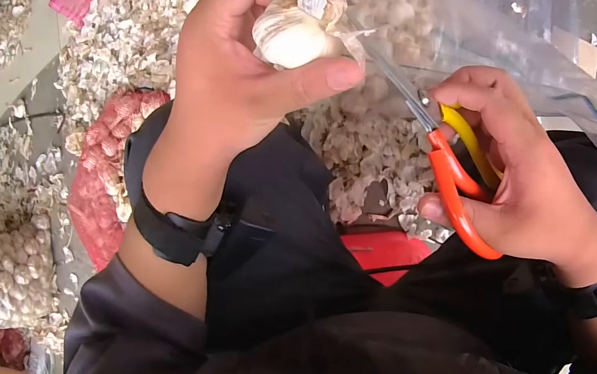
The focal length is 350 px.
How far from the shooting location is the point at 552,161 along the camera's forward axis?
0.164 meters

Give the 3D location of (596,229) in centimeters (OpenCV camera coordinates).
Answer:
(19.7, 2.6, 17.1)

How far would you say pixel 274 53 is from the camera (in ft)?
0.518

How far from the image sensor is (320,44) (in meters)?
0.155

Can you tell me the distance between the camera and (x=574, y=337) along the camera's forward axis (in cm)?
22.3

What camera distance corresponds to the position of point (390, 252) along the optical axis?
2.232 ft

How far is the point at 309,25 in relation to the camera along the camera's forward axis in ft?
0.492

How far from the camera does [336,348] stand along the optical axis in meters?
0.256

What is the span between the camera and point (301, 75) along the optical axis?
15.8cm

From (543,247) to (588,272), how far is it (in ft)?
0.164

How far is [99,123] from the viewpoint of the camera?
74.8cm

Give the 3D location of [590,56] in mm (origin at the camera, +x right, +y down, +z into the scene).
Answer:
(696, -355, 606)

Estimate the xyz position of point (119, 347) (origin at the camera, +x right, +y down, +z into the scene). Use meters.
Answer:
(-0.143, 0.112, 0.220)

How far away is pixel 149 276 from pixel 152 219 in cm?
4.5
